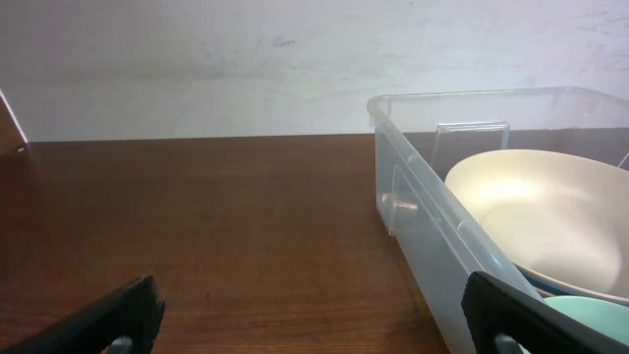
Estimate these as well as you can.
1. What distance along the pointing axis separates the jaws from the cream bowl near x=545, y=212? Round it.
Around 9 in
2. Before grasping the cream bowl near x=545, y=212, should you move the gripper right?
Yes
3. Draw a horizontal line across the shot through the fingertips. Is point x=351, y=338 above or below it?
Below
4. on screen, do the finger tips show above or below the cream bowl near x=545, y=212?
Below
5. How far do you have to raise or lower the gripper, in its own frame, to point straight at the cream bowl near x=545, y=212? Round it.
5 in down
